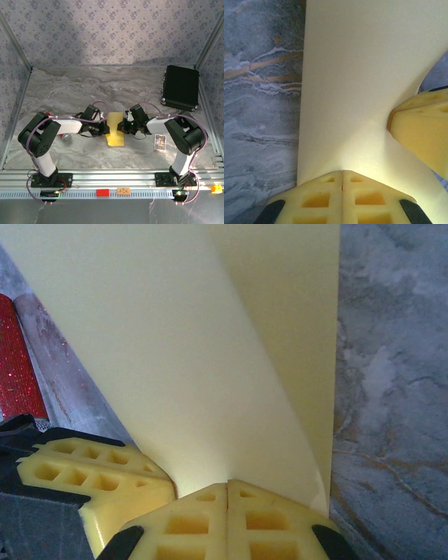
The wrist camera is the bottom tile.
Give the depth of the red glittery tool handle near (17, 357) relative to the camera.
Approximately 31 cm.
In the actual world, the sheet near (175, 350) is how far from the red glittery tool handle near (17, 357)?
Somewhere around 31 cm.
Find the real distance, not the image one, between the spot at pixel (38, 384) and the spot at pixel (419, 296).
Estimated: 39 cm.
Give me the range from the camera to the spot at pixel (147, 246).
Close to 9 cm.
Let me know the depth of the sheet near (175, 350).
Approximately 10 cm.
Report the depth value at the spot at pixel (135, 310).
Somewhere near 11 cm.
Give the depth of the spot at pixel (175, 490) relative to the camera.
About 13 cm from the camera.
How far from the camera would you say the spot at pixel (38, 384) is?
Close to 34 cm.
